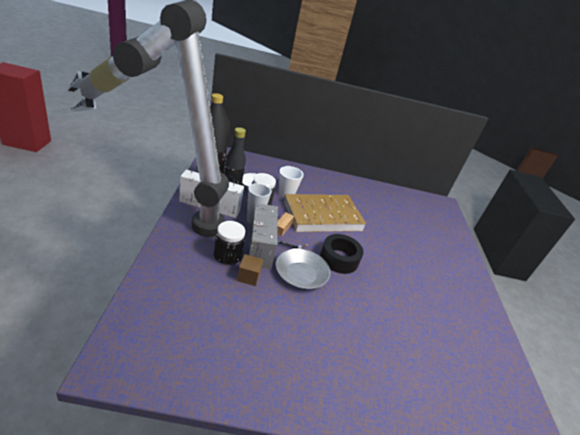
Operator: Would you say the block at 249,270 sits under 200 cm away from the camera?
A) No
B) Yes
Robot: B)
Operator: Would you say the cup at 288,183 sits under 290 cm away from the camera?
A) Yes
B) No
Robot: A)
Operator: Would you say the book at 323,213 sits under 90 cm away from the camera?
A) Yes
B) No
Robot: B)
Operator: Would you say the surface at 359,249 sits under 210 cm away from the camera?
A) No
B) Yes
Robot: B)
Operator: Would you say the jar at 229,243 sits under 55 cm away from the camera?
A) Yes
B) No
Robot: B)
